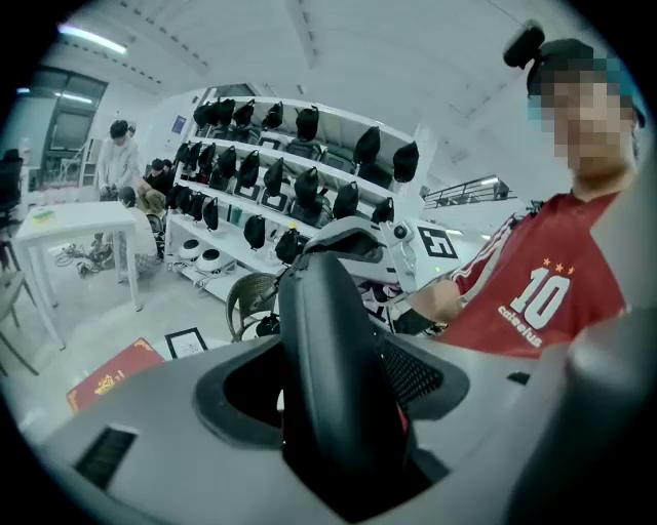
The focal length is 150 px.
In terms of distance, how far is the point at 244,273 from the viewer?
5.684ft

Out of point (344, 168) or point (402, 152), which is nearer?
point (402, 152)

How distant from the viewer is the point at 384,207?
0.874 m

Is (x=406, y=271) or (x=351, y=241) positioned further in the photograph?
(x=351, y=241)

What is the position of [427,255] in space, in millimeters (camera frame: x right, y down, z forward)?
(111, -6, 164)

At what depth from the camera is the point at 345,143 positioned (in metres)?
1.233

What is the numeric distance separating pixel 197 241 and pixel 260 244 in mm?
1046

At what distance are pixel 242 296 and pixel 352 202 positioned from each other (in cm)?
85.0

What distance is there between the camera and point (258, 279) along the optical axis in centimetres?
89.9

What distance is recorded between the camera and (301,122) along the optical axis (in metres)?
0.787

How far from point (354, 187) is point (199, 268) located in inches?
62.07

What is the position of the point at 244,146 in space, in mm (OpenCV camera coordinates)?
(-652, -860, 908)

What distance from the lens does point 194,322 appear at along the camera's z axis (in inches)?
39.53

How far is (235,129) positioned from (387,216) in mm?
1517

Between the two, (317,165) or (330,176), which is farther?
(330,176)

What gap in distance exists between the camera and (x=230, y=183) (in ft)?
3.918

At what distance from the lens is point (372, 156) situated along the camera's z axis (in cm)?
85.4
